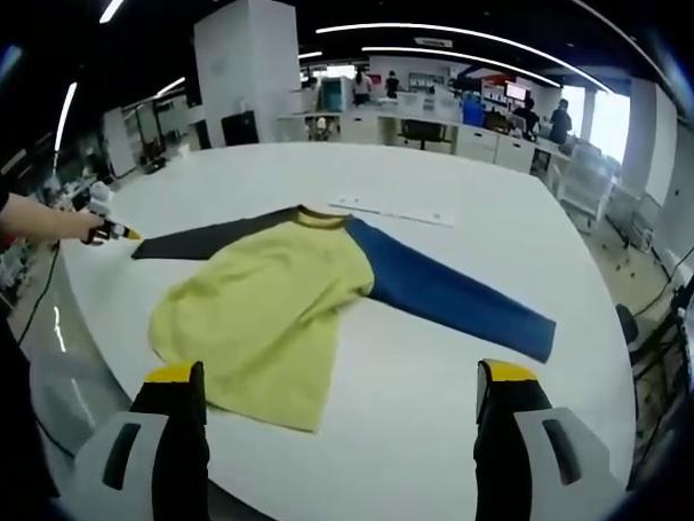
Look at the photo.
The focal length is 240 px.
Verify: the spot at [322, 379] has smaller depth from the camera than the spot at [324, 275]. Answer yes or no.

Yes

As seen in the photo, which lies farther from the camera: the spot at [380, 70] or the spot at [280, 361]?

The spot at [380, 70]

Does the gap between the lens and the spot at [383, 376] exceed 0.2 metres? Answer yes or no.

Yes

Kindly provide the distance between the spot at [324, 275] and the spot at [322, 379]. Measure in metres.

About 0.16 metres

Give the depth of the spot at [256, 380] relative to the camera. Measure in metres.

About 0.25 metres

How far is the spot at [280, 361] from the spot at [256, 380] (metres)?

About 0.04 metres

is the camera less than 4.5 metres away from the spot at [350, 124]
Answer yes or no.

Yes

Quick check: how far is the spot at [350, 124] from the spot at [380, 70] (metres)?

About 4.71 metres

